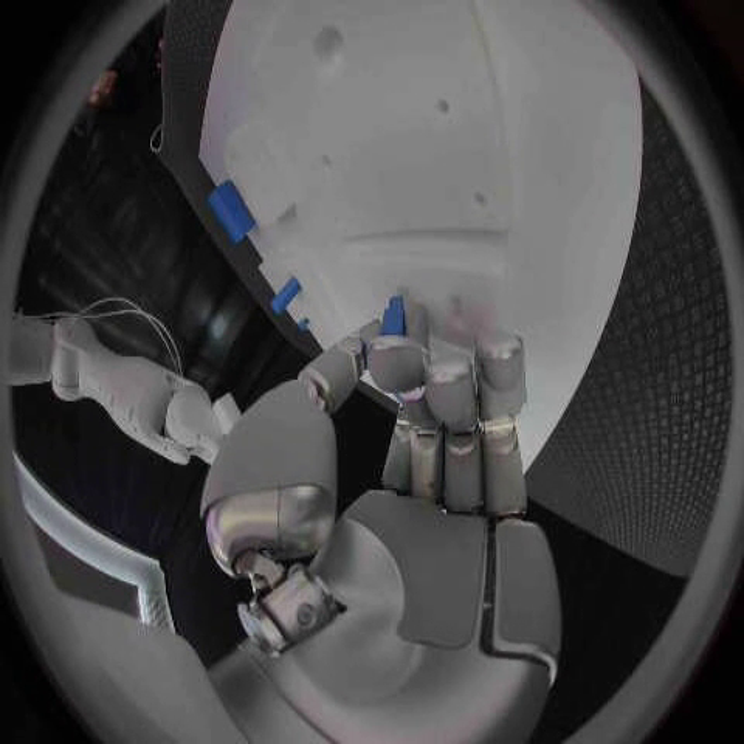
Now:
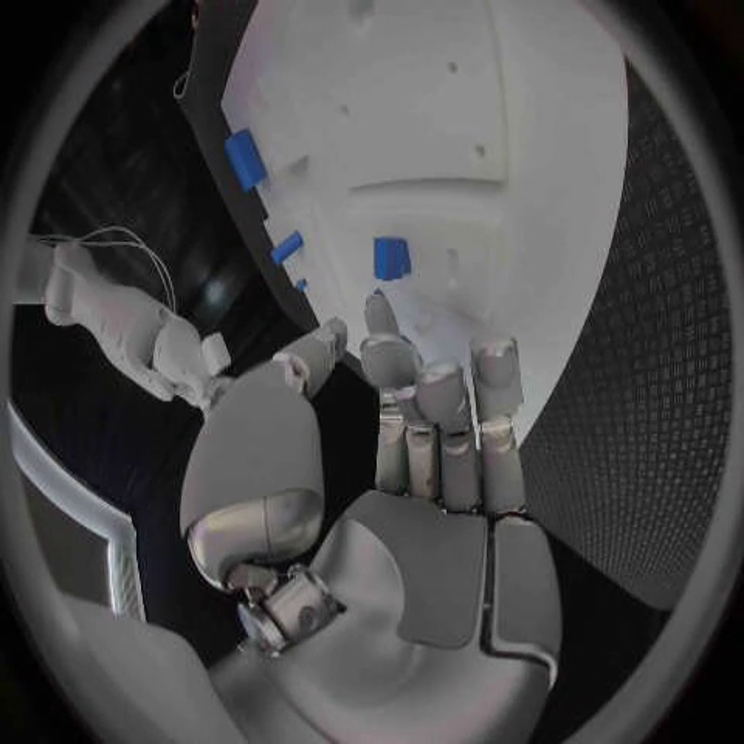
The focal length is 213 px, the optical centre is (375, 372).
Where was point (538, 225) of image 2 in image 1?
[543, 265]
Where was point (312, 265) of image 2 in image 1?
[313, 308]
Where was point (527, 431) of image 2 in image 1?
[543, 443]
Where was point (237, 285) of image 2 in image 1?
[239, 325]
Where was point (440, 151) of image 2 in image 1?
[437, 200]
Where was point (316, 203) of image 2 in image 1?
[311, 250]
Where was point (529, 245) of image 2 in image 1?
[534, 285]
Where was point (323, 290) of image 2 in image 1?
[327, 329]
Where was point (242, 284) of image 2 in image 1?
[244, 320]
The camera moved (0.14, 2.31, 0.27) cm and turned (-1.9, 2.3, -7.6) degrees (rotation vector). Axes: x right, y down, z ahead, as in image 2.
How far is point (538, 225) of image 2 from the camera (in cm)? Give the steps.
Match in image 1: (543, 265)
Lens distortion: too large to triangulate
Depth ≈ 7.0 cm
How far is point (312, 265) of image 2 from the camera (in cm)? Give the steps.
Match in image 1: (313, 308)
Lens distortion: too large to triangulate
Depth ≈ 24.2 cm
